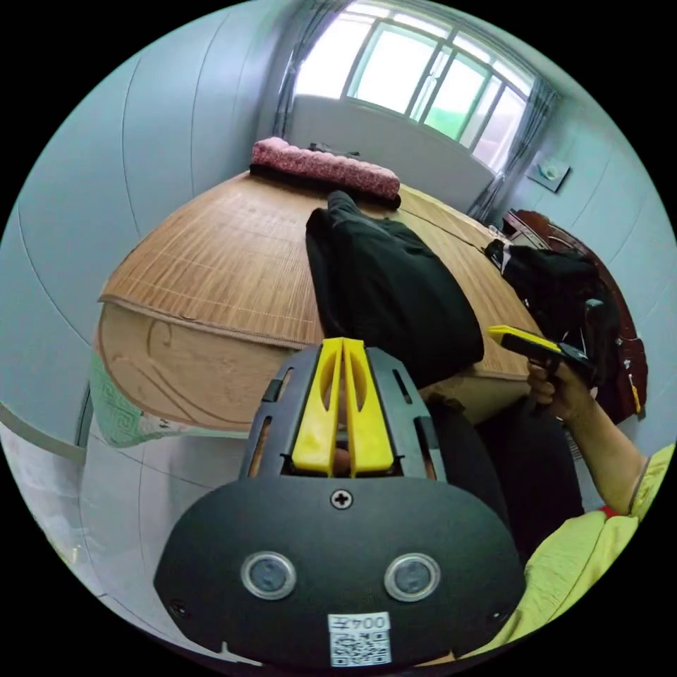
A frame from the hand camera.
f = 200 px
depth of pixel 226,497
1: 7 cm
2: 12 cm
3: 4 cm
3

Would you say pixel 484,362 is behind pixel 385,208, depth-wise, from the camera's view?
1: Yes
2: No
2

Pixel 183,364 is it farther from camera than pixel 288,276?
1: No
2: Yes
1

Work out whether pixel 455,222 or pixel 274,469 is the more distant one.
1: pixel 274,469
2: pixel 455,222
2

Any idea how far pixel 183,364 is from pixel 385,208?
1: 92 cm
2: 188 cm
1

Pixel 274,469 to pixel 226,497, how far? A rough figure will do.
2 cm

